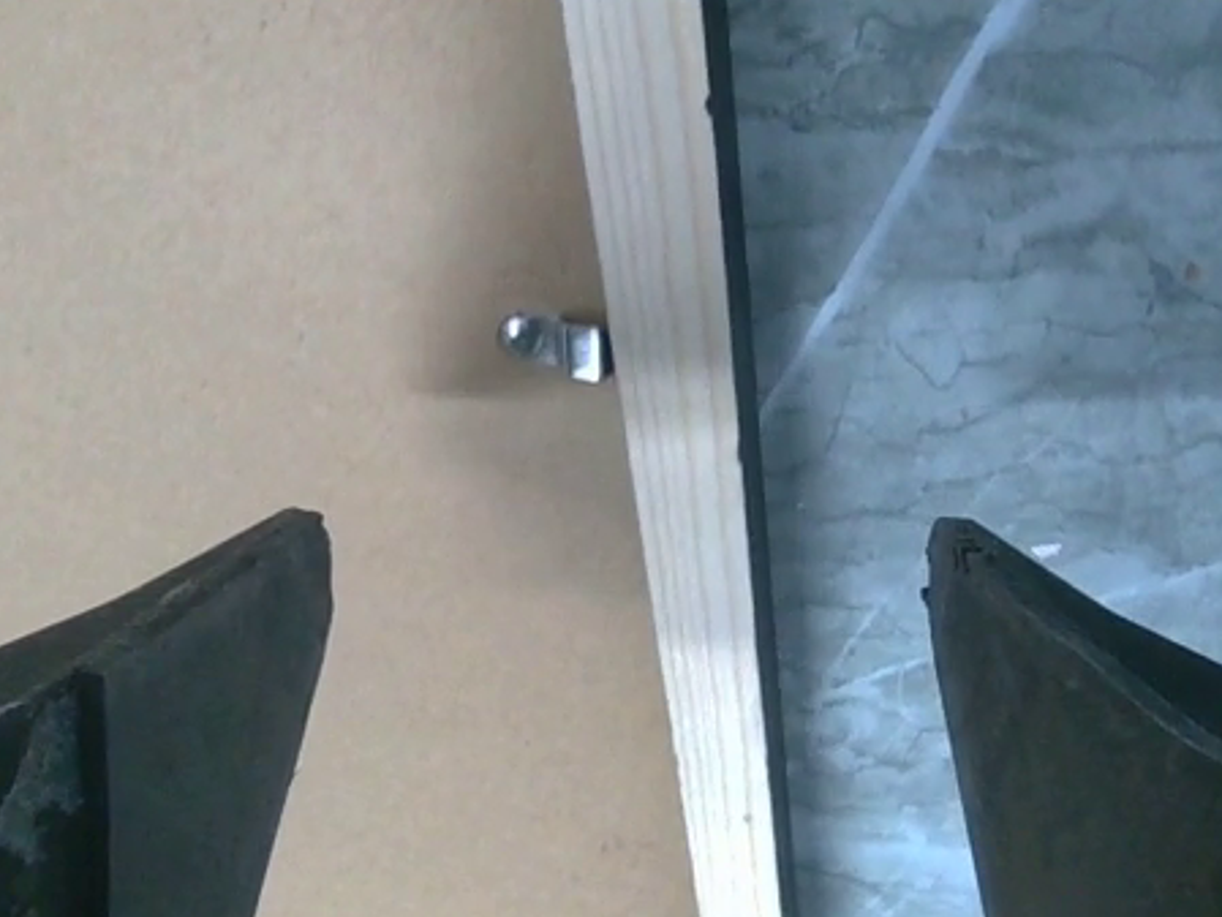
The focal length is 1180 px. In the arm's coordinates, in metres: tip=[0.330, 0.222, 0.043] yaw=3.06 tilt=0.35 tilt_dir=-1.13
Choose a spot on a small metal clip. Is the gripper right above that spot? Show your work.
Small metal clip: pixel (564, 341)
Where the gripper would land: (651, 457)
Offset right in the picture ≈ -0.014 m
Offset up in the picture ≈ 0.012 m
Picture right, in the arm's axes = (cos(yaw), sin(yaw)) = (cos(3.06), sin(3.06)) = (-0.997, 0.082)
Picture up, in the arm's axes = (-sin(yaw), cos(yaw)) = (-0.082, -0.997)
Move = offset right × picture right + offset up × picture up = -0.014 × (-0.997, 0.082) + 0.012 × (-0.082, -0.997) = (0.013, -0.013) m
Target = tip + move = (0.330, 0.222) + (0.013, -0.013) = (0.343, 0.209) m
Length of the move = √(0.013² + (-0.013)²) = 0.018 m
Lined up (within 0.02 m)? 0.018 < 0.02, so yes
